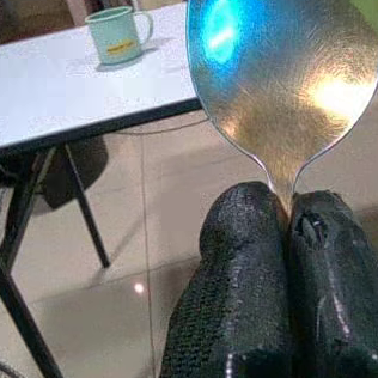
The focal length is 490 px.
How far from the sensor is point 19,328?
2.640 ft

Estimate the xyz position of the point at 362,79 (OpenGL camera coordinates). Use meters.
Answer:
(0.037, 0.024, -0.101)

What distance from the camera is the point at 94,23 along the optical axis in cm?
77.3

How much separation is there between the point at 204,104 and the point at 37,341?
0.790m

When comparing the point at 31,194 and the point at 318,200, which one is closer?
the point at 318,200

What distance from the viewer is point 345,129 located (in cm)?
10.1

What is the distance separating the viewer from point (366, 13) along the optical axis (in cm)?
9.9

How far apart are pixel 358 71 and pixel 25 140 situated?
55.5 cm

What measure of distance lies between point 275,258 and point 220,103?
4.5 cm

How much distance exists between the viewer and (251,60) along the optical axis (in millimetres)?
108

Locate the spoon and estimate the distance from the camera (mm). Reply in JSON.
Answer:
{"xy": [286, 19], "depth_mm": 105}

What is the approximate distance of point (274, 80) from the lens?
0.349 ft

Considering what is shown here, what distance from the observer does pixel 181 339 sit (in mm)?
65

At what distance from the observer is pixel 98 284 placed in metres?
1.339

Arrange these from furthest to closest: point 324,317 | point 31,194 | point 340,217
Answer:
point 31,194, point 340,217, point 324,317

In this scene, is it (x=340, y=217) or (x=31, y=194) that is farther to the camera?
(x=31, y=194)

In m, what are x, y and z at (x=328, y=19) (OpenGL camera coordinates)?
(0.030, 0.036, -0.101)

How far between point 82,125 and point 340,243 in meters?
0.555
